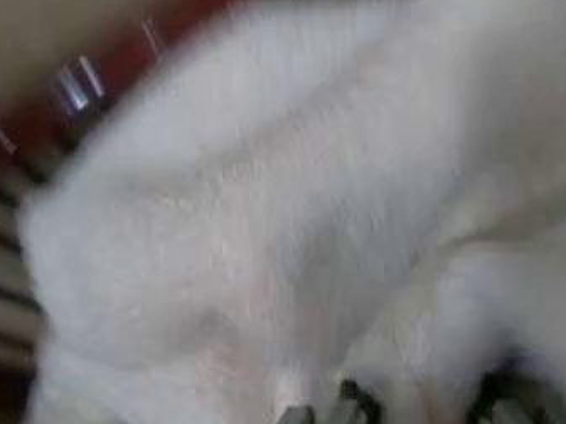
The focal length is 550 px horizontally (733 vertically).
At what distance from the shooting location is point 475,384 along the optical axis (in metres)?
0.17

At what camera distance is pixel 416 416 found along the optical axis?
170 millimetres

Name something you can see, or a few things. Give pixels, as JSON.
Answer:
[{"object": "white towel", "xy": [420, 226]}]

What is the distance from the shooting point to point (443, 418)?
16.7cm

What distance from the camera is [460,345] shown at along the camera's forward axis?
6.58 inches
